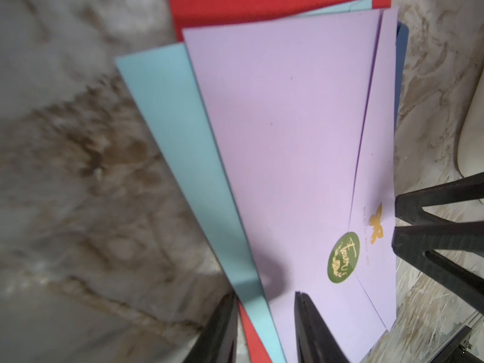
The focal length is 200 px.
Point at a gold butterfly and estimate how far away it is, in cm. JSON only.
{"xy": [376, 218], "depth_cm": 13.9}
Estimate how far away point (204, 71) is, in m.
0.066
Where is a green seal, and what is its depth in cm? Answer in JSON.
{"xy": [344, 257], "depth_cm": 12.7}
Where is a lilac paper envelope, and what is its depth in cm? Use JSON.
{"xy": [283, 74], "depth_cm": 7.9}
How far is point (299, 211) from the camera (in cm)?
9.9
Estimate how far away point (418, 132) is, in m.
0.158
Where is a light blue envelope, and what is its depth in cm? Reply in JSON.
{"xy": [156, 71], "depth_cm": 6.2}
